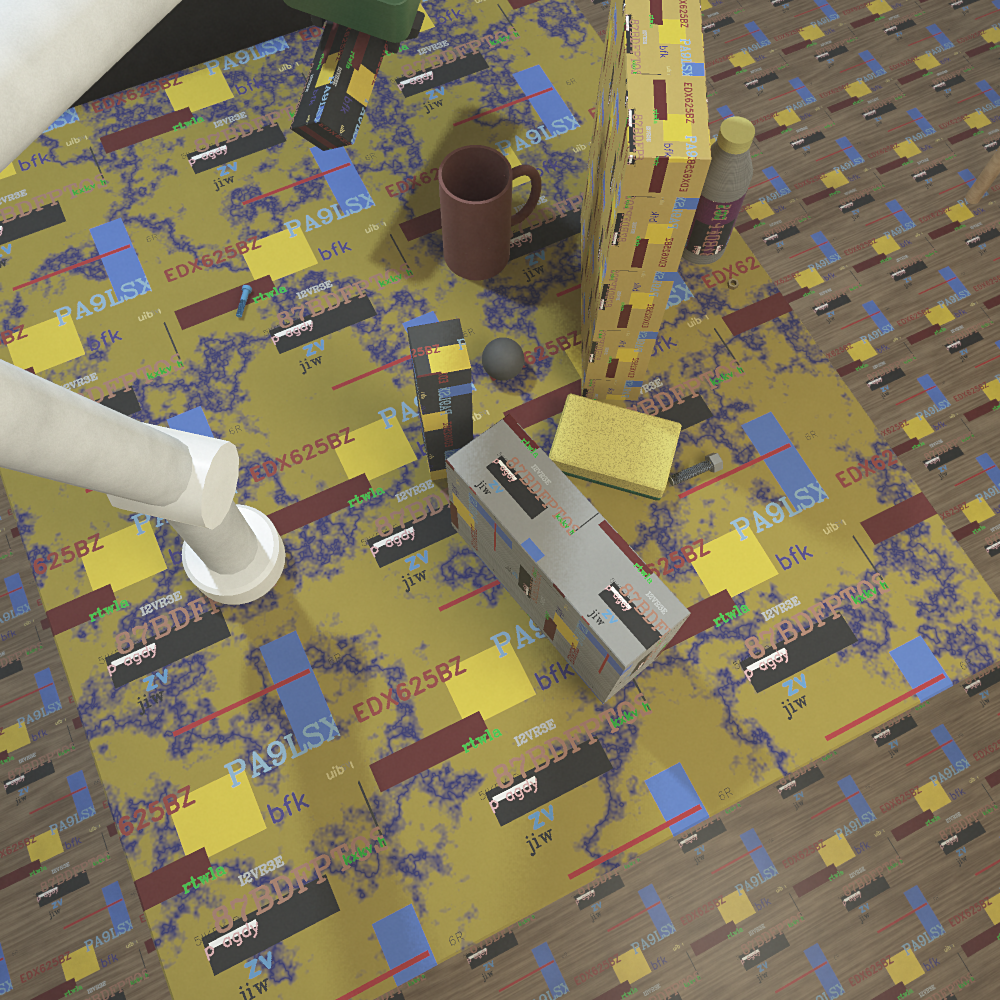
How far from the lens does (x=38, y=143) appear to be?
1012mm

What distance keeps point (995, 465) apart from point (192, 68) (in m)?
1.402

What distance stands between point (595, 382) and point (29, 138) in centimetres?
56.6

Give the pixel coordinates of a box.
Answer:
(442, 390)

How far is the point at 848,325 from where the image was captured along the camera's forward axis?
1.760m

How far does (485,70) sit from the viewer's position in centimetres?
105.8

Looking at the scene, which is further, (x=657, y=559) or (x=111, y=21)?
(x=657, y=559)

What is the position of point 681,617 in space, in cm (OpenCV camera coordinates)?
(12.9, 8.3, 68.0)

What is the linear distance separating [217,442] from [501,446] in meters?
0.208

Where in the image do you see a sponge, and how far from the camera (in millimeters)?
(615, 446), 858 millimeters

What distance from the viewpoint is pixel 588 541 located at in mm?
700

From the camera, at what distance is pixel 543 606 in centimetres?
75.7

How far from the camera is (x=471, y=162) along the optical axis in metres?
0.890

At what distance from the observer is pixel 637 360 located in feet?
2.747

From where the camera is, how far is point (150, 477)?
578 millimetres

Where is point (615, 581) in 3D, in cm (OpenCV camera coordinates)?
(8.3, 5.9, 68.9)

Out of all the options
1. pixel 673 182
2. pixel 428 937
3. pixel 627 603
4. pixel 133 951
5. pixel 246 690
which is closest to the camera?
pixel 673 182

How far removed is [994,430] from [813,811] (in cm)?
75.2

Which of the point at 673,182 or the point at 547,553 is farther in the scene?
the point at 547,553
